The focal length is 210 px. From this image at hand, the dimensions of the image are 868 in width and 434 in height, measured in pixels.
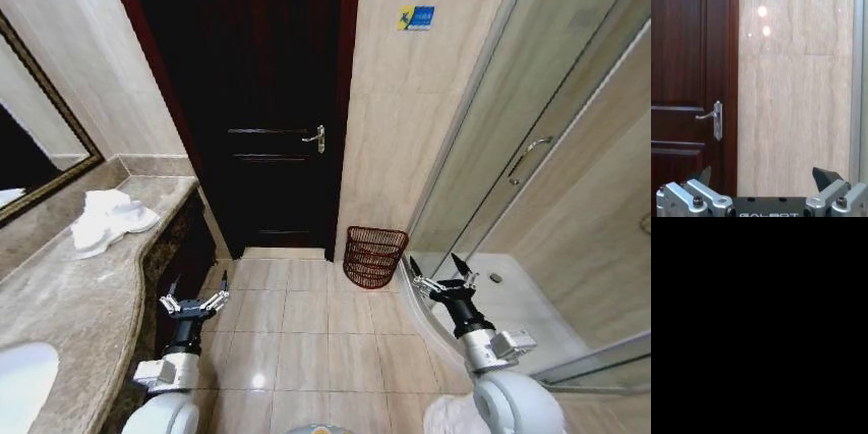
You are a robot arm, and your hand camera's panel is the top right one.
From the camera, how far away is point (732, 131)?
0.95 meters

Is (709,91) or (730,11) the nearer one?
(730,11)

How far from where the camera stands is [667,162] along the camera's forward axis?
3.602 ft

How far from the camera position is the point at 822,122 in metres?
0.97

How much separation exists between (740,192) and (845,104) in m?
0.55

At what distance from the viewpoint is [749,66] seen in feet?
3.15

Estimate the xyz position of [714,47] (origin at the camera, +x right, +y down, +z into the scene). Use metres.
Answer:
(-0.224, -0.230, 1.061)

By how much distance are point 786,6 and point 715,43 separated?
14.54 inches

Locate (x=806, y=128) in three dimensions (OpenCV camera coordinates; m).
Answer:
(0.208, 0.066, 0.968)

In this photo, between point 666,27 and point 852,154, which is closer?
point 852,154

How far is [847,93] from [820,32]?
23.3cm

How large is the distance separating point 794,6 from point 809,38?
125 mm

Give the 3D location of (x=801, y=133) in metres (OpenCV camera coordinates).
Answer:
(0.185, 0.082, 0.969)

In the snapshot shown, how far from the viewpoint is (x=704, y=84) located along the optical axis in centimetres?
107.1

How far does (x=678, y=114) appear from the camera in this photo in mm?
1085

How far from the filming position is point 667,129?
109.1 cm

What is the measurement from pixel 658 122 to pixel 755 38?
0.60 meters

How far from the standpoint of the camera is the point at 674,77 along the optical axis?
108.0 centimetres

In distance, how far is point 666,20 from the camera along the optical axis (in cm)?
107.2

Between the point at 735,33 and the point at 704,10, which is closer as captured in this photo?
the point at 735,33

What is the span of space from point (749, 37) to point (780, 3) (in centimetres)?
17.8
